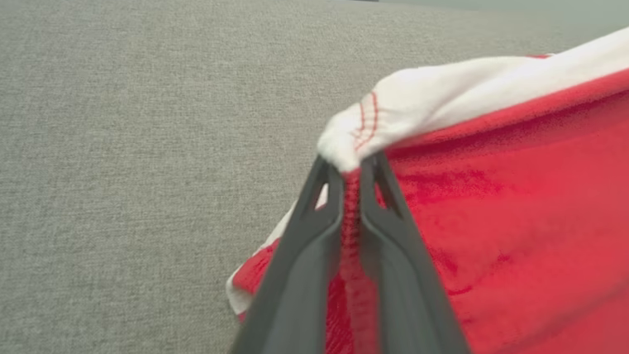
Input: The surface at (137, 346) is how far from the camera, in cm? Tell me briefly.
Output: The surface at (137, 346) appears at a camera distance of 15.8 cm.
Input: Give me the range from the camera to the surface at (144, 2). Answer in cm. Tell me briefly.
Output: The surface at (144, 2) has a depth from the camera of 30.5 cm.
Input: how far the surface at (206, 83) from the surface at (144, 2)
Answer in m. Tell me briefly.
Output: The surface at (144, 2) lies at a distance from the surface at (206, 83) of about 0.114 m.
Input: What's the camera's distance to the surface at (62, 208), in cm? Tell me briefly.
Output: In camera coordinates, the surface at (62, 208) has a depth of 18.6 cm.
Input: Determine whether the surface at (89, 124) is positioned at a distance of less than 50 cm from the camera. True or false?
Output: True.
